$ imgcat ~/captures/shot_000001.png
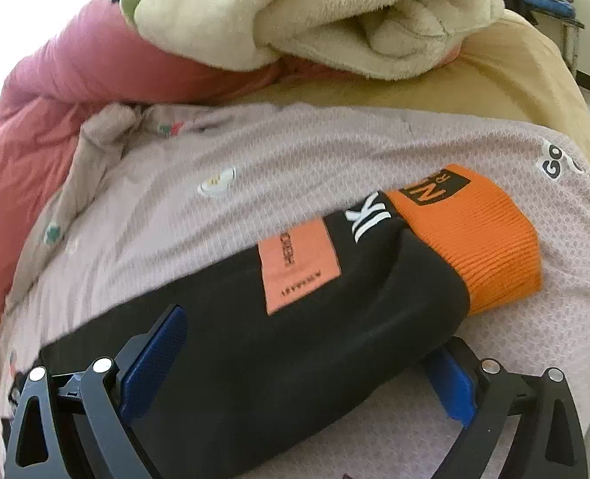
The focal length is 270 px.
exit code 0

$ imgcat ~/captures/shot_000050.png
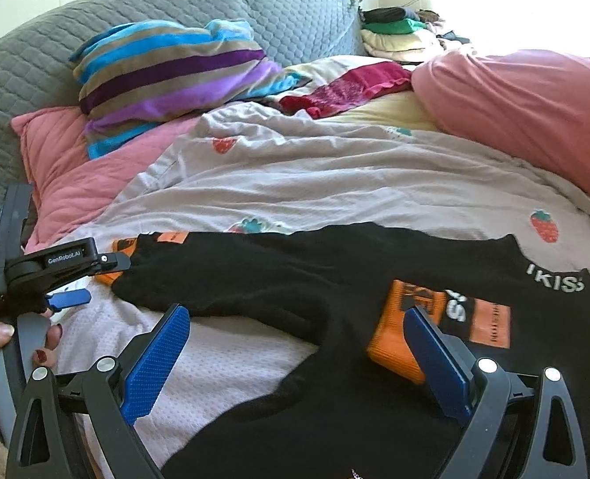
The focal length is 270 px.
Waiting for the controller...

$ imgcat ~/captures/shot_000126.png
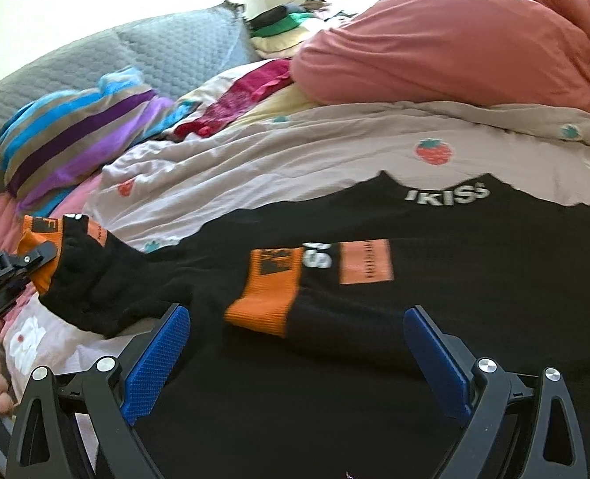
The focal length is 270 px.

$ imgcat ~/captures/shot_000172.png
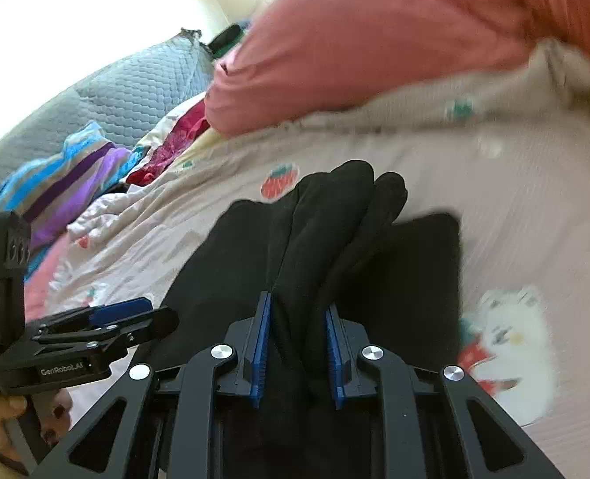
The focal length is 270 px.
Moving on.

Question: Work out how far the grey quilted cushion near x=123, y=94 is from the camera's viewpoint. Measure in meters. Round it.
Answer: 1.01m

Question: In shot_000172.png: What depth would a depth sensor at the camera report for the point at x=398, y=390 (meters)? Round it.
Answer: 0.06m

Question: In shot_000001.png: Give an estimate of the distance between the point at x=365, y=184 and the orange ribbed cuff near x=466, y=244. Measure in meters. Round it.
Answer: 0.07m

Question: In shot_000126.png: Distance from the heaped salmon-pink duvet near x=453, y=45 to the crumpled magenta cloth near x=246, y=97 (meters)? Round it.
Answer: 0.63m

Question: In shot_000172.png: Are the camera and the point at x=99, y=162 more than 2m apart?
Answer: no

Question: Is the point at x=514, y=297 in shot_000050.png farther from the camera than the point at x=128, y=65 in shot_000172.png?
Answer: no

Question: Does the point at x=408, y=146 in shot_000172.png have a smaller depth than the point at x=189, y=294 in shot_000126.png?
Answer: no

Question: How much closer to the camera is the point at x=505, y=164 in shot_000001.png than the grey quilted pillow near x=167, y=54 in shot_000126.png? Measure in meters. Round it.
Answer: 0.82m

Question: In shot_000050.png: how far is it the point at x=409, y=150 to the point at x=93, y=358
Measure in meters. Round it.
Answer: 0.50m

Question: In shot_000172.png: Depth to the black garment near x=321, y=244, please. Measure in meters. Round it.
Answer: 0.12m

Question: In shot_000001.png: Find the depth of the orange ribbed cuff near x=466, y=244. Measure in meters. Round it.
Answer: 0.09m

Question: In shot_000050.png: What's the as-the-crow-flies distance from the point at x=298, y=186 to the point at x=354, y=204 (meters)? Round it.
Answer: 0.09m

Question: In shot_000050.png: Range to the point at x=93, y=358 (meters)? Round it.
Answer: 0.19m

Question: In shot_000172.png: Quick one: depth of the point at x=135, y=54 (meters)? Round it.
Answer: 1.13m

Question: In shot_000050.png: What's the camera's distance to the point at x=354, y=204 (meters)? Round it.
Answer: 0.35m

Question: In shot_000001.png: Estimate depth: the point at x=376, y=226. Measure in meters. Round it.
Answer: 0.12m

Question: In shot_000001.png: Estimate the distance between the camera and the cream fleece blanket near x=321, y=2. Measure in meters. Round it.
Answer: 0.13m

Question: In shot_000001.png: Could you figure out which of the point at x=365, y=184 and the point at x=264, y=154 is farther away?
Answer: the point at x=264, y=154

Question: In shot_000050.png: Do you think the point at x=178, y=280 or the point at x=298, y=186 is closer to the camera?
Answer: the point at x=178, y=280

